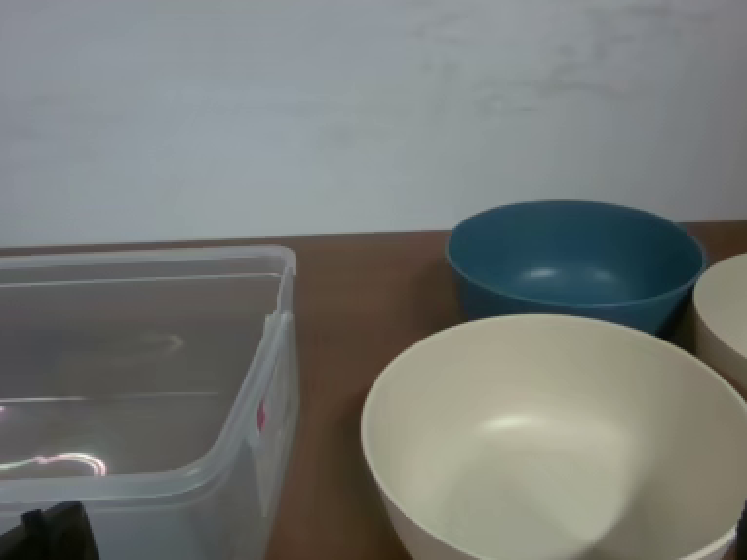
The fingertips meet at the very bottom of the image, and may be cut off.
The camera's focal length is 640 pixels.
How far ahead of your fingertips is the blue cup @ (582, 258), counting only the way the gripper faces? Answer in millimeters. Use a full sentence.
Projected onto the approach axis, the distance from the fingertips to the blue cup @ (582, 258) comes to 403 millimeters.
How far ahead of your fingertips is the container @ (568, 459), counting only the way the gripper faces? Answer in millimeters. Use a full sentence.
Projected onto the approach axis, the distance from the fingertips to the container @ (568, 459) comes to 203 millimeters.
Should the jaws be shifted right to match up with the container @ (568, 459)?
Yes
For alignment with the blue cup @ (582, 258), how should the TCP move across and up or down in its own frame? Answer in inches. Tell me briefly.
The gripper should go 5.6 inches right and 4.1 inches down.
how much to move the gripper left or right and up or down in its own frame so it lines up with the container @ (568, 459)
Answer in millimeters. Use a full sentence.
It's 89 millimeters right and 146 millimeters down in the gripper's frame.
